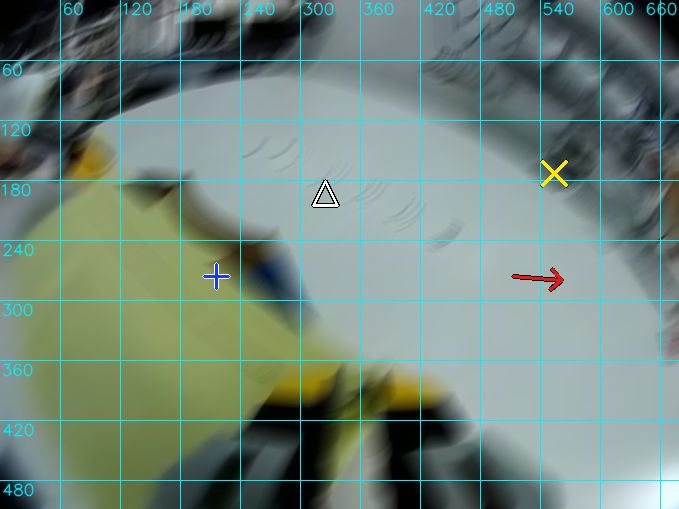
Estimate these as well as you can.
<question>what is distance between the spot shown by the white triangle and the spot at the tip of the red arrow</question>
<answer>Close to 28.9 centimeters.</answer>
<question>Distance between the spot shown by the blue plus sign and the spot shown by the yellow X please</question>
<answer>My estimate is 182.1 centimeters.</answer>
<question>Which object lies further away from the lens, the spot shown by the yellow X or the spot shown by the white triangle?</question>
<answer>I'd go with the spot shown by the yellow X.</answer>
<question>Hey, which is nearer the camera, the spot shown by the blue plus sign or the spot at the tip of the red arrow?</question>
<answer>It's the spot shown by the blue plus sign.</answer>
